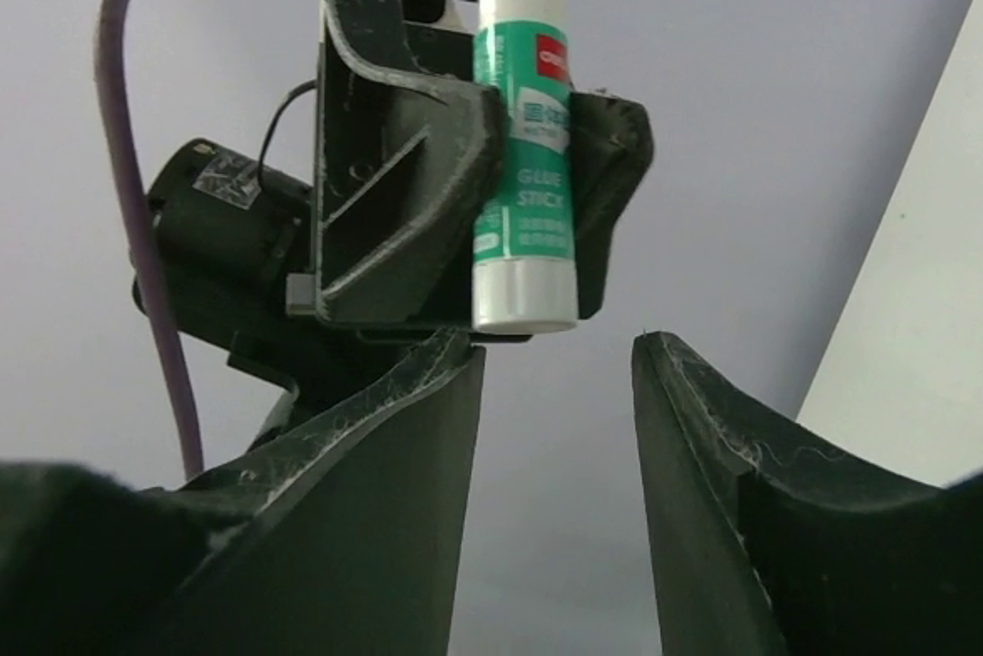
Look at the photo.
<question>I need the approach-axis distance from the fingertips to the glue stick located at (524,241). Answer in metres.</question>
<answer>0.007 m</answer>
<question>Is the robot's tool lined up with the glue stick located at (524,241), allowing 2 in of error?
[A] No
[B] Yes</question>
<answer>[B] Yes</answer>
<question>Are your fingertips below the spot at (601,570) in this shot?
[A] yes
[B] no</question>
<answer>[B] no</answer>
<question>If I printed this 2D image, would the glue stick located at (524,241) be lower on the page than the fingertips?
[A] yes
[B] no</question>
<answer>[B] no</answer>
